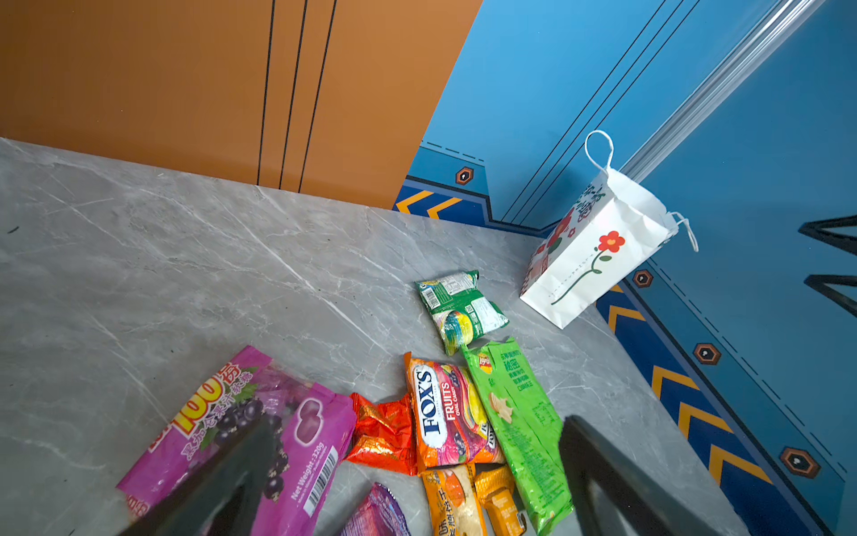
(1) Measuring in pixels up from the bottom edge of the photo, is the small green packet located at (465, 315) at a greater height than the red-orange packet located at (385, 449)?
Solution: yes
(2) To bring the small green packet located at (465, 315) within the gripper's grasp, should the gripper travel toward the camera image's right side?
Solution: yes
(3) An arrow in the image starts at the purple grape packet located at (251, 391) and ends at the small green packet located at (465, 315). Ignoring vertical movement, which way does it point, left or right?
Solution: right
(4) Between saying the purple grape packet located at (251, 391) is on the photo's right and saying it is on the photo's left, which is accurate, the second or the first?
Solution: the second
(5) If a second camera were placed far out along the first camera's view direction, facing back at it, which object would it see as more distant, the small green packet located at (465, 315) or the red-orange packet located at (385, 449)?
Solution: the red-orange packet
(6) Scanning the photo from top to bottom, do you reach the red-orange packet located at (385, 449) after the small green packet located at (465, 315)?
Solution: yes
